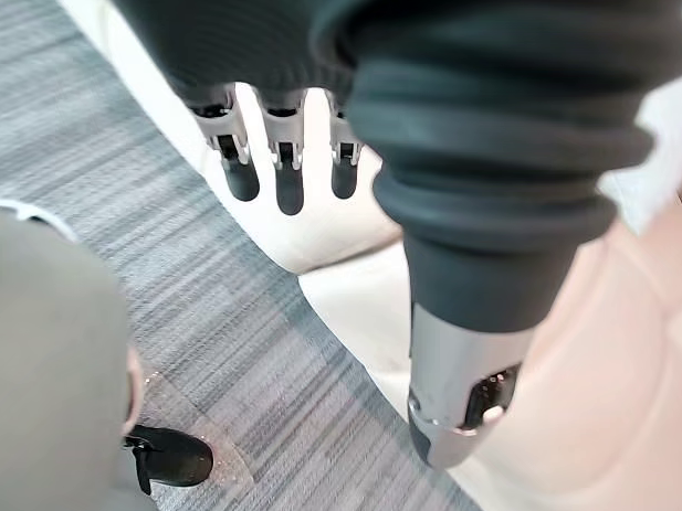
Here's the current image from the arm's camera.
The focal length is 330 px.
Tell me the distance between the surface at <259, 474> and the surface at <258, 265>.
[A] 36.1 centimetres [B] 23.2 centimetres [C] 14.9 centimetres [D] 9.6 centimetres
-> A
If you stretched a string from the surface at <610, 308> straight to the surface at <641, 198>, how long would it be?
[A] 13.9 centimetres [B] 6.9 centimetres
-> A
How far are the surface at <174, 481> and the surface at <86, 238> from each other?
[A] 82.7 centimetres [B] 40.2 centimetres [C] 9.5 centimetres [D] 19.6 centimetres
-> B
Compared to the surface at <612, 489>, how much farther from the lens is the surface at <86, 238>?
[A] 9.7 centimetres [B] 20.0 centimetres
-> B
